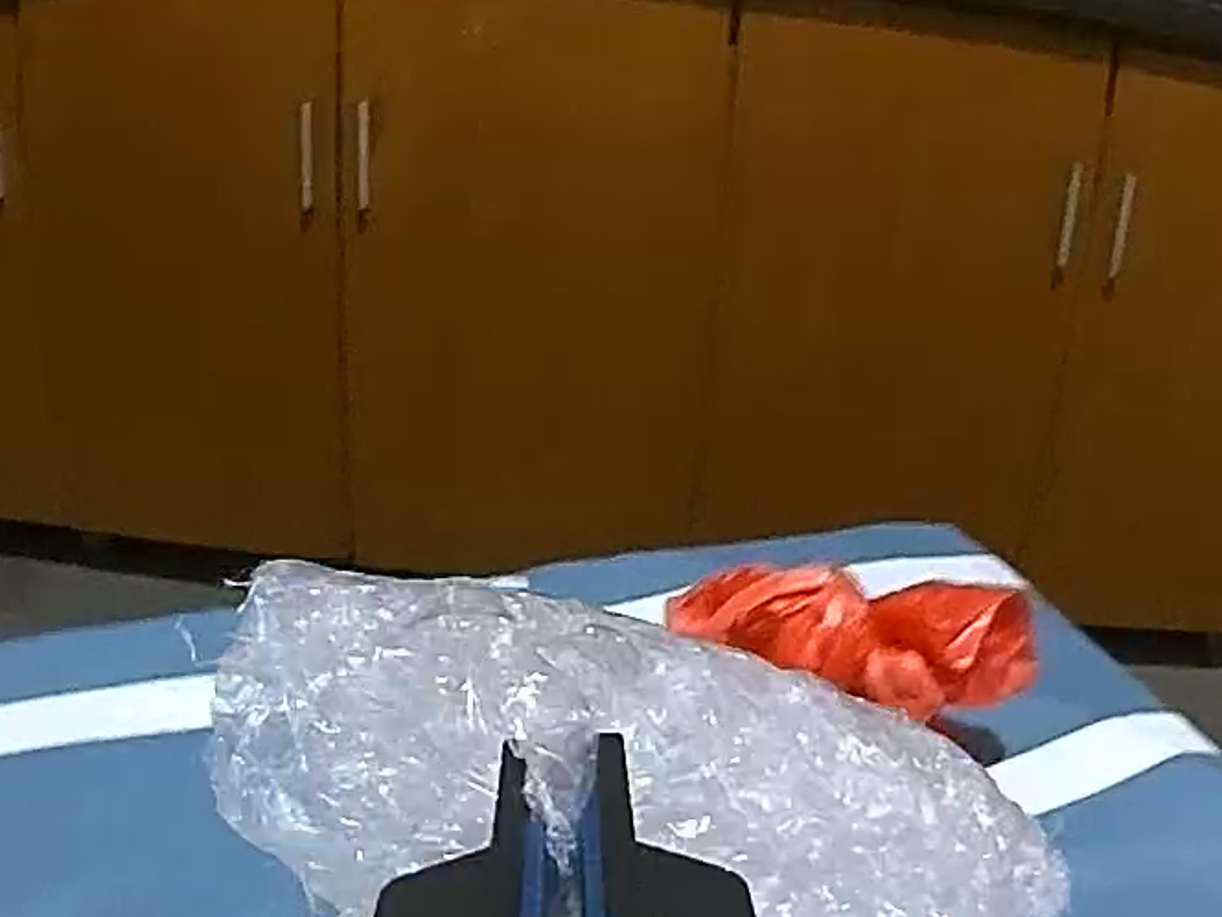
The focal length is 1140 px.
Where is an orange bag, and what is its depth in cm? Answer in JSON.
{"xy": [922, 650], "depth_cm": 34.8}
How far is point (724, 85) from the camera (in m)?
1.019
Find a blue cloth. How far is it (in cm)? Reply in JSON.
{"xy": [34, 873], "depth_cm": 31.5}
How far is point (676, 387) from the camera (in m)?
1.161
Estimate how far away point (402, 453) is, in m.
1.229
